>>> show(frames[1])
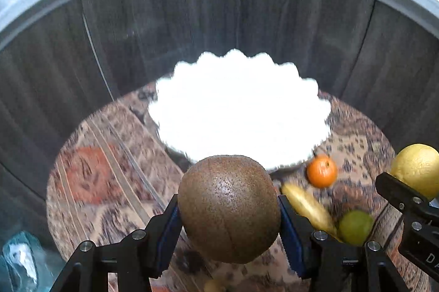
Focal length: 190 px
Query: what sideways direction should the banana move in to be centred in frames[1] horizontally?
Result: left
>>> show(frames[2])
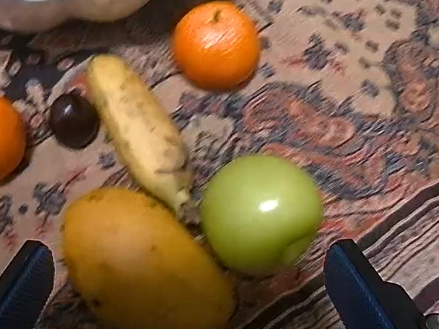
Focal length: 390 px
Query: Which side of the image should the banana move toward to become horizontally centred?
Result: right
